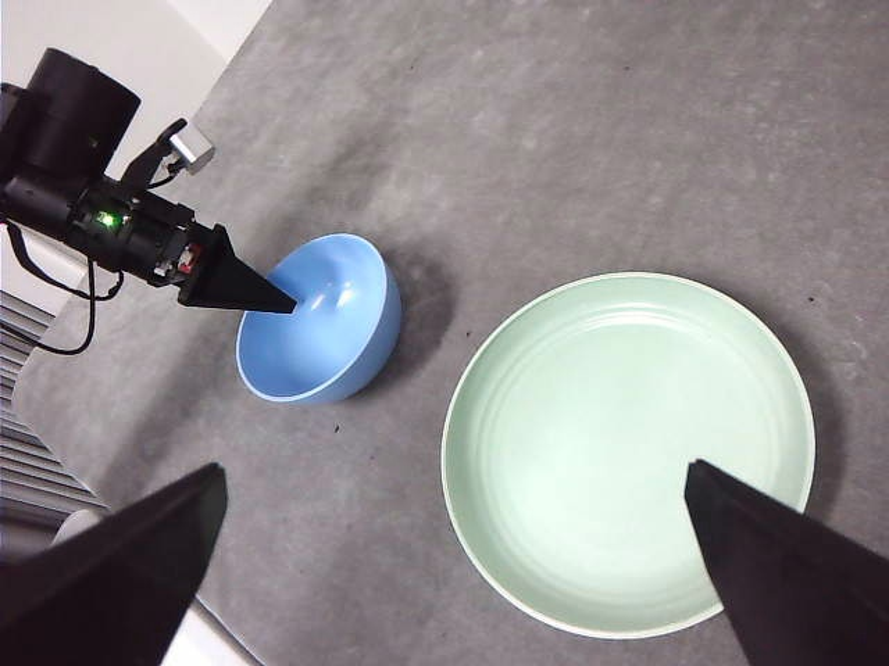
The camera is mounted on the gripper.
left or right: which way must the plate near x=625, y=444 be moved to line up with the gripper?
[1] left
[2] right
1
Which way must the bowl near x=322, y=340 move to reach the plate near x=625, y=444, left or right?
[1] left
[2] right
2
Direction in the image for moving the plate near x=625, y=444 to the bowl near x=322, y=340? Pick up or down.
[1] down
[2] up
2
